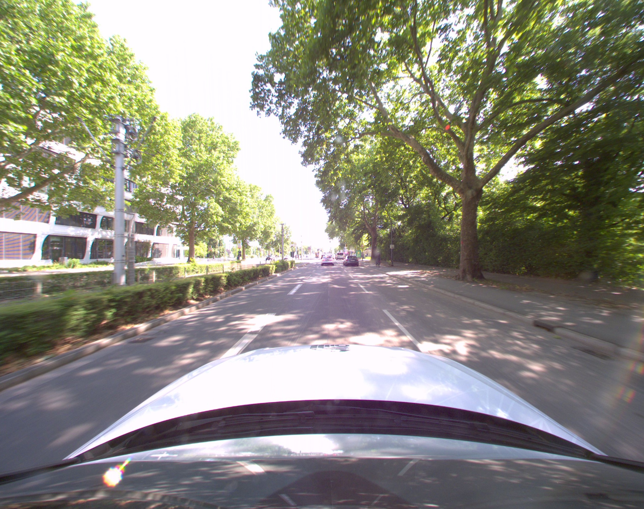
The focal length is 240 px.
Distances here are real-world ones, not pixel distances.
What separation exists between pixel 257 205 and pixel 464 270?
54.3 metres

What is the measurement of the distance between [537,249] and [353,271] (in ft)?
45.9

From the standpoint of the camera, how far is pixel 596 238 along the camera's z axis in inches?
406

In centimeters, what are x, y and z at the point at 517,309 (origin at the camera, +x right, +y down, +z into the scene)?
(500, 145, 631)

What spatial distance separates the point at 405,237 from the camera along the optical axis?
31.2 m

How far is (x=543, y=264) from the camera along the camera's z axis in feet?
39.0

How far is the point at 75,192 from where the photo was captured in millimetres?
22575

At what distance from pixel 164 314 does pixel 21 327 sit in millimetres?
2859

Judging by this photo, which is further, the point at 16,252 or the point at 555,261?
the point at 16,252

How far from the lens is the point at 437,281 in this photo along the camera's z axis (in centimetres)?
1247

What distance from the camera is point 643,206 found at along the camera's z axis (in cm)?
822

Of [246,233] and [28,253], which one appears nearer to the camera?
[28,253]

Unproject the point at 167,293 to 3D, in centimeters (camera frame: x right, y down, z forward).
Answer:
(-452, 115, 685)

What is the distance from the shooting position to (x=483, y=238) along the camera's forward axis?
54.5 ft

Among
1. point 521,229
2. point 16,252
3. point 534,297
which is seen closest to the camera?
point 534,297

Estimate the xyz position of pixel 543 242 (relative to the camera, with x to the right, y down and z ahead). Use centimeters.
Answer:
(1046, -52, 1163)

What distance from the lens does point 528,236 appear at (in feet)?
40.4

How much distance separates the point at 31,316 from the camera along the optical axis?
12.1 feet

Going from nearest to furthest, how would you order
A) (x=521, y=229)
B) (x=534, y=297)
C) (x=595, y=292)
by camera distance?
(x=534, y=297)
(x=595, y=292)
(x=521, y=229)

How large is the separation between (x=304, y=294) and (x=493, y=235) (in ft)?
42.6

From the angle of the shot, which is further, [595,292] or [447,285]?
[447,285]

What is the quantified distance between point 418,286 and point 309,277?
7318mm

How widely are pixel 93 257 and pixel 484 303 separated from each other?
4861 centimetres
